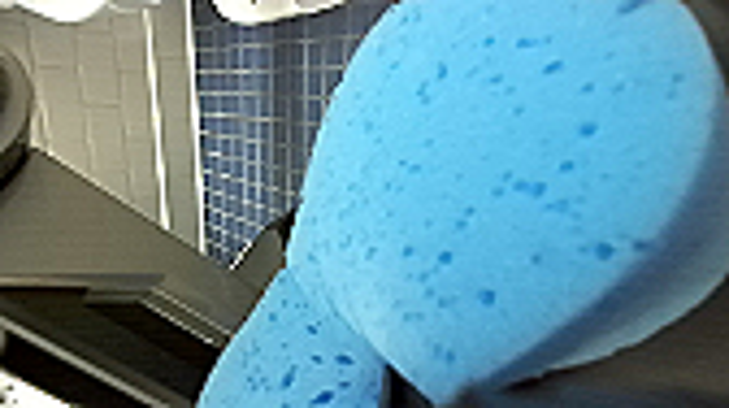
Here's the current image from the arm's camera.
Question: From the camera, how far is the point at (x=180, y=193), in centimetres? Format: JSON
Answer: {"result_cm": 108.7}

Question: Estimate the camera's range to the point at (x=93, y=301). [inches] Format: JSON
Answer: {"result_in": 7.8}

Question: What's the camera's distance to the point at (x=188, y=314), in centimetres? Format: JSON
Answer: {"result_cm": 21.3}

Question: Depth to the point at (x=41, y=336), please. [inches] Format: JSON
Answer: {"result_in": 6.8}

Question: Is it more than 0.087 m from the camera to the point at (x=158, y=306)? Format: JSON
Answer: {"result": true}

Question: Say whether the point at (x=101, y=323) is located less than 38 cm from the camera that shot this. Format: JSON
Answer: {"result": true}

